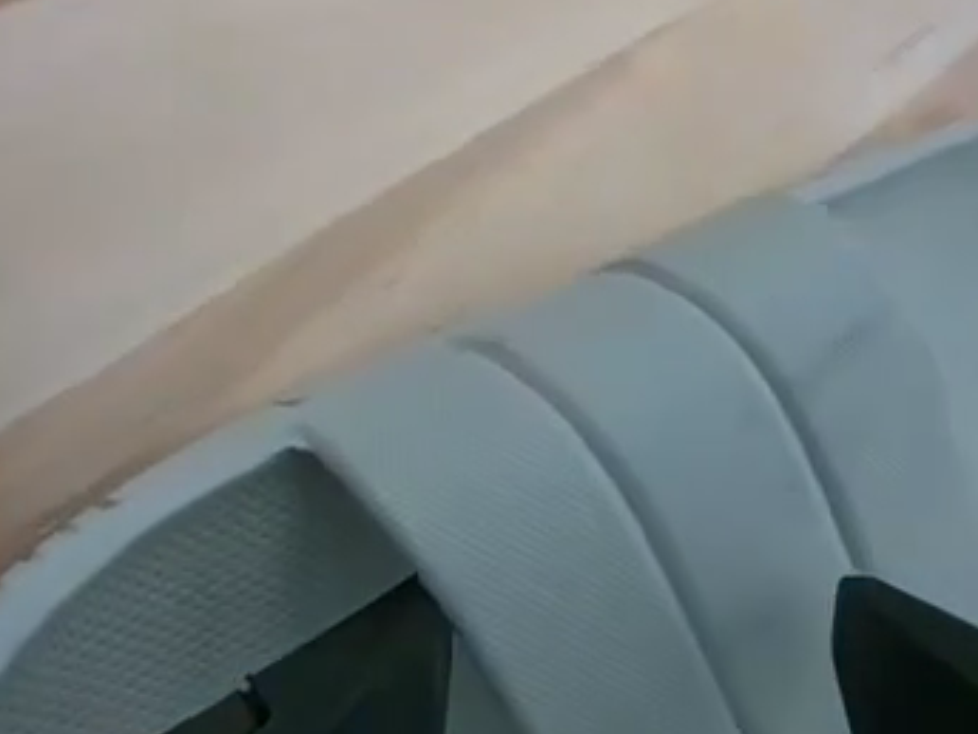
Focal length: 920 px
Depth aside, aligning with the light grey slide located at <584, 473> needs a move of 8 mm left and 17 mm up.
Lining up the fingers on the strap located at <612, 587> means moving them 4 mm left and 4 mm up.
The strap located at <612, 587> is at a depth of 107 mm.
